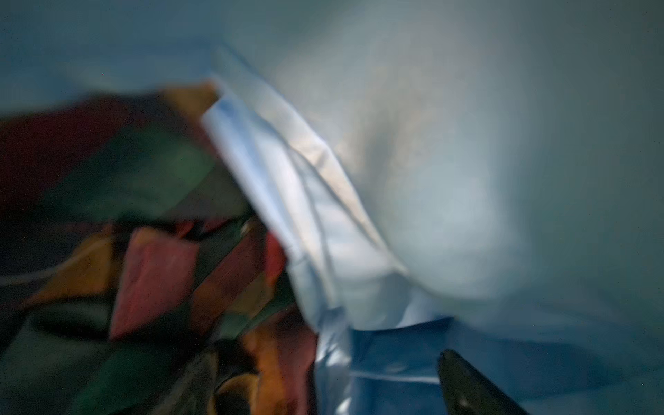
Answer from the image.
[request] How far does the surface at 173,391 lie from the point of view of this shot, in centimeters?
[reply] The surface at 173,391 sits about 7.2cm away.
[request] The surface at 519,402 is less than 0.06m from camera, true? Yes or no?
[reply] No
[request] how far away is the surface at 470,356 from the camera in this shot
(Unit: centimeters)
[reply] Maybe 14.4cm.
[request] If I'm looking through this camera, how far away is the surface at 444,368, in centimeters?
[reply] Approximately 8.8cm.
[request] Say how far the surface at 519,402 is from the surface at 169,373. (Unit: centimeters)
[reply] I get 18.1cm.
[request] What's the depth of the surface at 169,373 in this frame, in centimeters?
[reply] It's about 10.8cm away.
